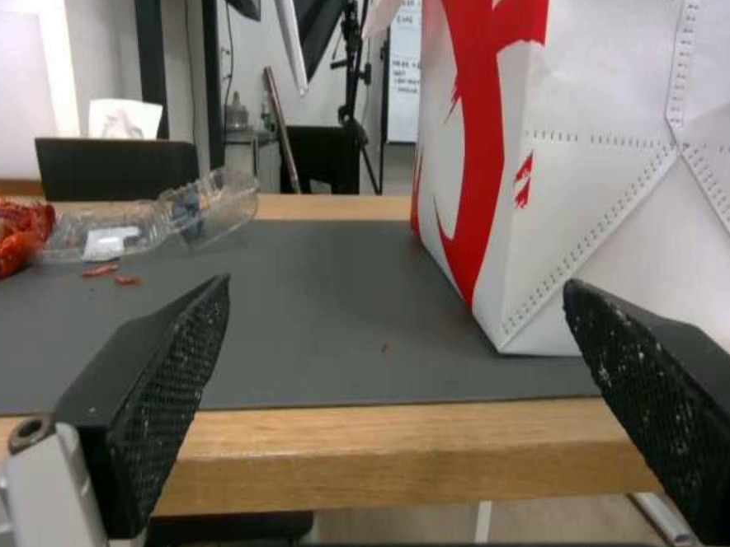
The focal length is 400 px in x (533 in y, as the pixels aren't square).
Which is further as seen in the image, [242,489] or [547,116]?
[547,116]

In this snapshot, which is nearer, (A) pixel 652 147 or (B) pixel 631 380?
(B) pixel 631 380

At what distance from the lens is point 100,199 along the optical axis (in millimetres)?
679

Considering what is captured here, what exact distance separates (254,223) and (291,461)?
421 millimetres

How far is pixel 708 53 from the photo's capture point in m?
0.210

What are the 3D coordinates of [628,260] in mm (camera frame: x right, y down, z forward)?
(150, -5, 228)

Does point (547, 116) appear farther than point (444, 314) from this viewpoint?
No

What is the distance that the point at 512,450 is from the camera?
0.174 metres

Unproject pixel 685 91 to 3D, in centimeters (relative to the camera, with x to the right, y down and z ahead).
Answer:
(17.1, -7.3, 21.4)

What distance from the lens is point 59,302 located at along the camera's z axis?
0.303m

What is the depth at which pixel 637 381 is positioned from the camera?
9.3 centimetres

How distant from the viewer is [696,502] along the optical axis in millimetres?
78

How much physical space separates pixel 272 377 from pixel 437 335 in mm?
109

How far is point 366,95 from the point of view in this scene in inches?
103.63

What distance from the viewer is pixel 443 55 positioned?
0.314 meters

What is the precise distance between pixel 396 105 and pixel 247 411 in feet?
8.040

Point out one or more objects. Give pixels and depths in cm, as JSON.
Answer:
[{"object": "bag", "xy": [591, 136], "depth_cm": 21.4}]
